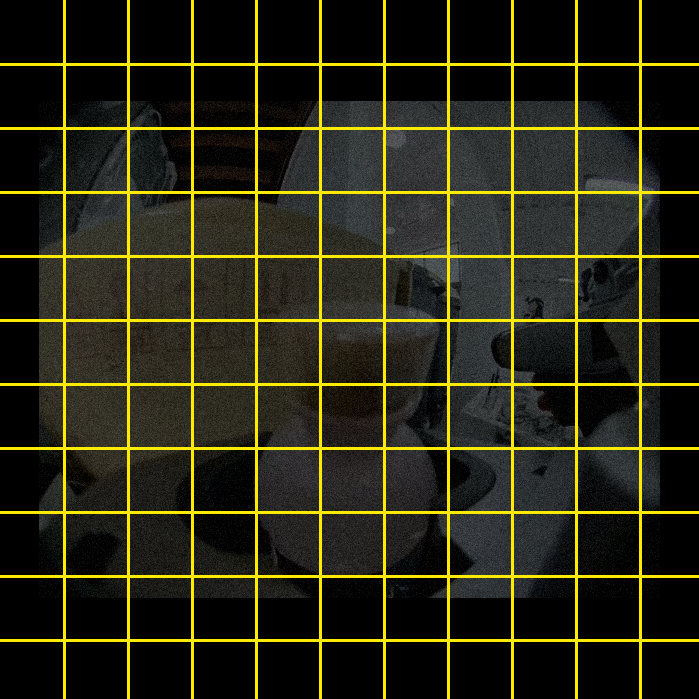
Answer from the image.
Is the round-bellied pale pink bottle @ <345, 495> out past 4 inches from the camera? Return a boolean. False
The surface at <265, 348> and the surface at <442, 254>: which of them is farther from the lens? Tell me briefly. Farther: the surface at <442, 254>
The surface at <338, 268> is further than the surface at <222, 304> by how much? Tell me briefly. 1.9 inches, approximately.
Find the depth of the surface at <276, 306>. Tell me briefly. About 4.6 inches from the camera.
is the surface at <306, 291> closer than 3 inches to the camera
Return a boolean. False
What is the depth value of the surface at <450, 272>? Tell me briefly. That's 185.1 inches.
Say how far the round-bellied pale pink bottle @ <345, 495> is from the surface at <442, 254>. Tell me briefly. They're about 265.6 inches apart.
